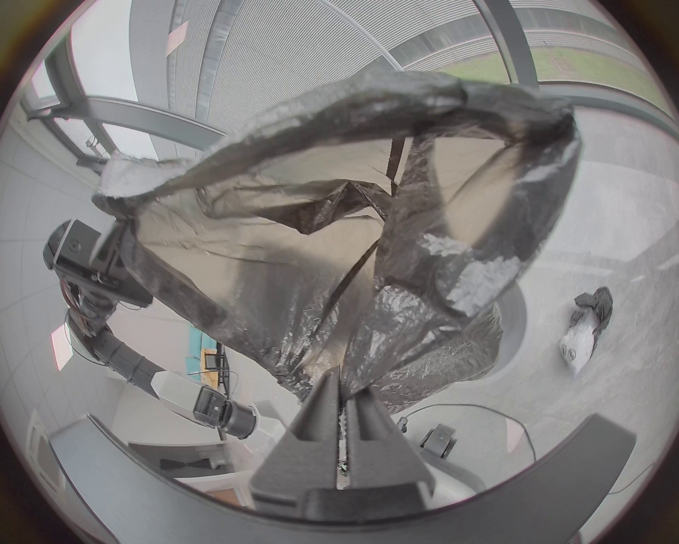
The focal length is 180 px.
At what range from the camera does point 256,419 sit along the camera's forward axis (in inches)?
13.44

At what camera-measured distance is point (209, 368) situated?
2.292m

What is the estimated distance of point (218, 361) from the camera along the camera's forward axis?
260.0cm

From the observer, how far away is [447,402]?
0.407m

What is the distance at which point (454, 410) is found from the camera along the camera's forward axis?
0.384 m

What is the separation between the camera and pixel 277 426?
33.2 cm

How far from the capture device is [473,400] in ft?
1.176

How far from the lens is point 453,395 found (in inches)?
15.80
